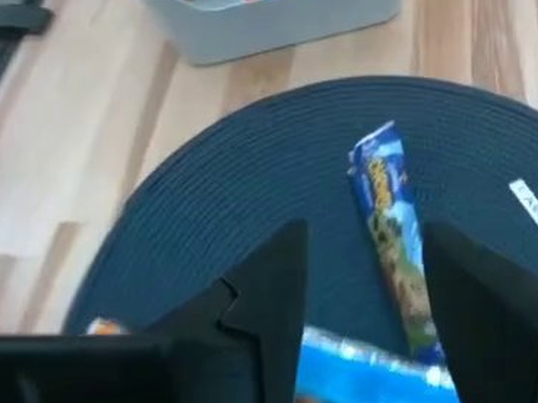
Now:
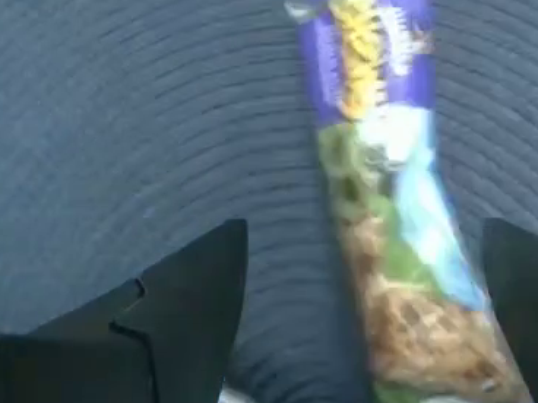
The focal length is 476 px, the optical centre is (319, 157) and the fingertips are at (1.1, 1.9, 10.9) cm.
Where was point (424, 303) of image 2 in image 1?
[419, 283]
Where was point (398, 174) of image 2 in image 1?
[403, 228]
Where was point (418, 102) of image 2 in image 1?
[406, 199]
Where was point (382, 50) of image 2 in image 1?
[388, 180]
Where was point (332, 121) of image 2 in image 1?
[371, 212]
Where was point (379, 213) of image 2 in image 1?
[395, 245]
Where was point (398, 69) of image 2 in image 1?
[396, 187]
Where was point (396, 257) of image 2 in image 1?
[404, 264]
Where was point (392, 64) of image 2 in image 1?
[393, 185]
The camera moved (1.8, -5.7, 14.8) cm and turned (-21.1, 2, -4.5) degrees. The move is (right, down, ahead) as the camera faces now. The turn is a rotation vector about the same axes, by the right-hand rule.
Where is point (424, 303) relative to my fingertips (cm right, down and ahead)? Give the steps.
In image 1: (419, 283)
Lens distortion: small
With the camera's turn undone = (419, 283) rotated by (21.1, -2, 4.5) degrees = (396, 111)
Disparity in y = 111 − 303 = -192 px
Pixels from centre = 111 − 157 = -46 px
Depth = (focal length × move down − pixels from centre × move ahead) ÷ disparity = (476 × (-5.7) − (-46) × 14.8) ÷ (-192) = (-2713.2 − (-680.8)) ÷ (-192) = -2032.4 ÷ (-192) = 10.6 cm
Right of the camera = (x − centre x) × depth ÷ focal length = (424 − 319) × 10.6 ÷ 476 = 2.3 cm
Down from the camera = (y − centre y) × depth ÷ focal length = (303 − 157) × 10.6 ÷ 476 = 3.3 cm
Offset = (right, down, depth) − fingertips = (2.3, 3.3, 10.6) − (1.1, 1.9, 10.9) = (1.2, 1.4, -0.3) cm
If I closed now, would that point be between the fingertips? maybe
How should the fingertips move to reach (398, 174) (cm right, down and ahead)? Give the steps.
In image 1: (403, 228)
Lens distortion: small
With the camera's turn undone = (403, 228) rotated by (21.1, -2, 4.5) degrees = (388, 57)
Disparity in y = 57 − 174 = -117 px
Pixels from centre = 57 − 157 = -100 px
Depth = (focal length × move down − pixels from centre × move ahead) ÷ disparity = (476 × (-5.7) − (-100) × 14.8) ÷ (-117) = (-2713.2 − (-1480)) ÷ (-117) = -1233.2 ÷ (-117) = 10.5 cm
Right of the camera = (x − centre x) × depth ÷ focal length = (398 − 319) × 10.5 ÷ 476 = 1.7 cm
Down from the camera = (y − centre y) × depth ÷ focal length = (174 − 157) × 10.5 ÷ 476 = 0.4 cm
Offset = (right, down, depth) − fingertips = (1.7, 0.4, 10.5) − (1.1, 1.9, 10.9) = (0.6, -1.5, -0.4) cm
If I closed now, would that point be between the fingertips? maybe
